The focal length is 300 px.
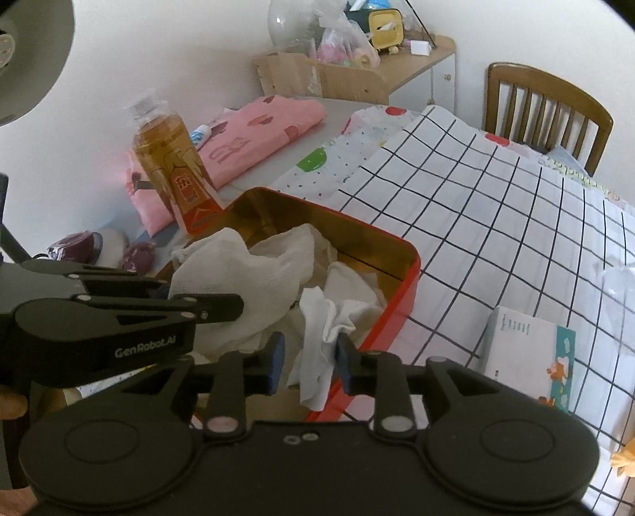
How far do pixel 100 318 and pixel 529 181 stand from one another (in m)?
0.452

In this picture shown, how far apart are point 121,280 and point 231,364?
0.400 ft

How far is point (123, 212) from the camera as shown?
1.460 ft

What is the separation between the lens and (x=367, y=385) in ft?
0.291

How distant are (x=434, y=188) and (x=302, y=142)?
0.227m

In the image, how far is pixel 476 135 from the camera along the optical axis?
371mm

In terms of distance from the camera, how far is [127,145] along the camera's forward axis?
477mm

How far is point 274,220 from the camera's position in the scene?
1.003 ft

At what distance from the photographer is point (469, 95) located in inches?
33.06

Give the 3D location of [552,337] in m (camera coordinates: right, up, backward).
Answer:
(0.194, -0.054, -0.175)

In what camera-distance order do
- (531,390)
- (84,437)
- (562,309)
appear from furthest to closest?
(562,309) > (531,390) > (84,437)

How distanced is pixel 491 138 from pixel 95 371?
537mm

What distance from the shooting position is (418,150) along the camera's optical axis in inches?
14.28

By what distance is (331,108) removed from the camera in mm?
509

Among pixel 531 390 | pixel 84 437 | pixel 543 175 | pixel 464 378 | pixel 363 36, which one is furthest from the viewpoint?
pixel 363 36

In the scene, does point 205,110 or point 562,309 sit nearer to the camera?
point 562,309

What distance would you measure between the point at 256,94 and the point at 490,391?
792 mm

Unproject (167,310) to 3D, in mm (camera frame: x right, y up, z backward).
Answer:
(-69, -19, -128)

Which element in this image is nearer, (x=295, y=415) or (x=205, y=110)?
(x=295, y=415)

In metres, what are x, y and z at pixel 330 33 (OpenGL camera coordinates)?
(0.040, 0.515, -0.490)

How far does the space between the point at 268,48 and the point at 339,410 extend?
80.2cm

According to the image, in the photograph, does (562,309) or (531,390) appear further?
(562,309)

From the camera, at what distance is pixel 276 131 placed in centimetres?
43.9
